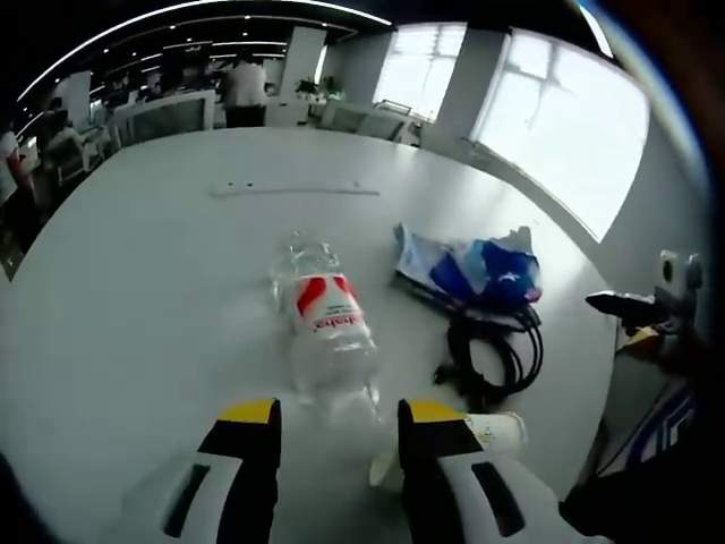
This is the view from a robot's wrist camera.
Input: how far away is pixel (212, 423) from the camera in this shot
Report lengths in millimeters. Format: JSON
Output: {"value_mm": 138}
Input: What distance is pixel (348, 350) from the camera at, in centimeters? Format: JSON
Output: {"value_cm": 14.7}
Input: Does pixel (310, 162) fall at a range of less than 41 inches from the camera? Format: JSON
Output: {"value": true}
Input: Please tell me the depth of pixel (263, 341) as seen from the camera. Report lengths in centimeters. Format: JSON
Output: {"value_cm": 19.5}
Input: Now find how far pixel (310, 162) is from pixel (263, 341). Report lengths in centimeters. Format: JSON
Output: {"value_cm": 42.1}
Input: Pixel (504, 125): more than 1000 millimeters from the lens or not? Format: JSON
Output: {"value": true}
